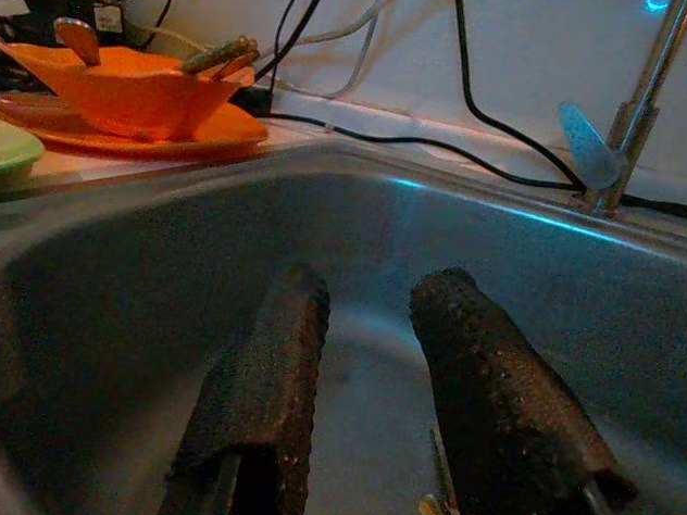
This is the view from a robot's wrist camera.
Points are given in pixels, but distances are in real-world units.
Straight-line distance, pixel (125, 264) to pixel (114, 166): 93 mm.
The range from the camera to pixel (114, 166) is 313 mm.
The vector from pixel (144, 284) to pixel (214, 469) has a length of 246 mm.
Between pixel (669, 197) and pixel (214, 469), the more distant from the lens is pixel (669, 197).
Between pixel (144, 284) and pixel (633, 354), the one closer to the camera is pixel (144, 284).
Between pixel (676, 500) and pixel (125, 264), the one that comes first in depth is pixel (125, 264).
The vector from pixel (676, 500) to pixel (669, 197) has a length of 244 mm.
